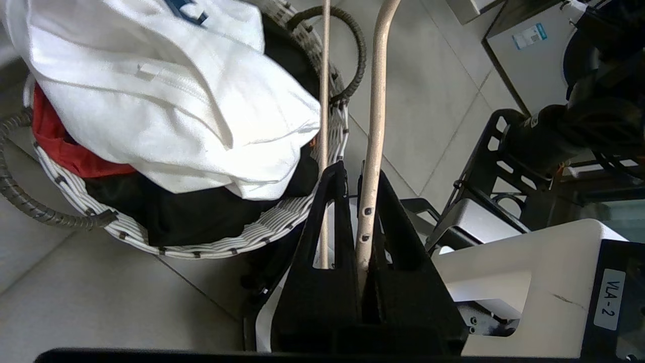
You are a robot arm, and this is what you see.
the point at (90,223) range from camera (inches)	12
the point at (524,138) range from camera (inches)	20
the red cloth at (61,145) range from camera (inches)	12
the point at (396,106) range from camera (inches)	41
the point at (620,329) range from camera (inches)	7
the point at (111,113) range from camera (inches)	12
